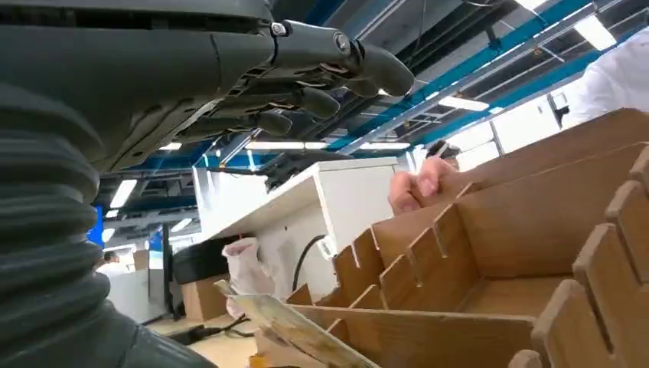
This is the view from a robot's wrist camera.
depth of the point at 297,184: 592mm
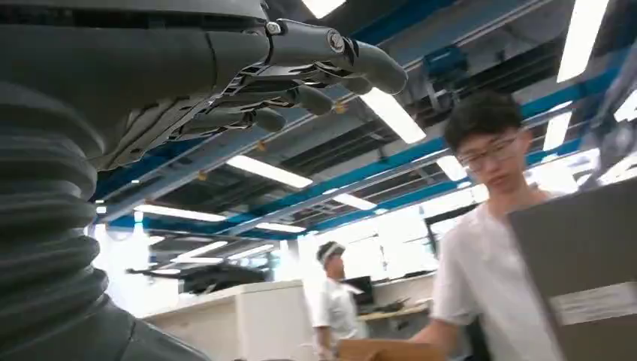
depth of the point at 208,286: 734mm
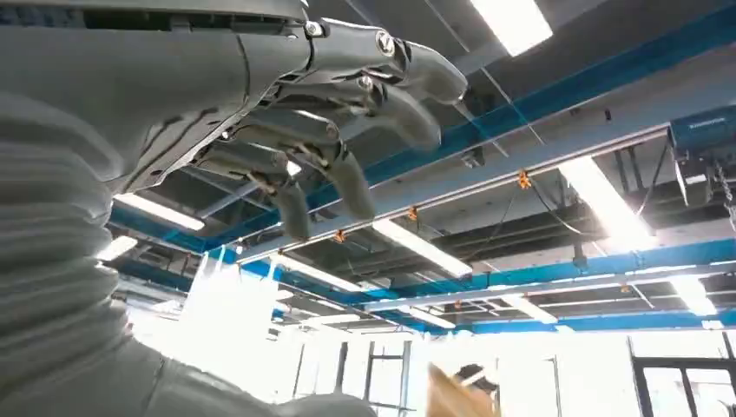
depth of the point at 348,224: 3264mm
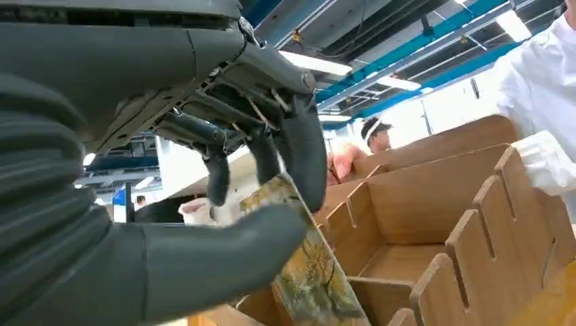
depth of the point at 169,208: 1135mm
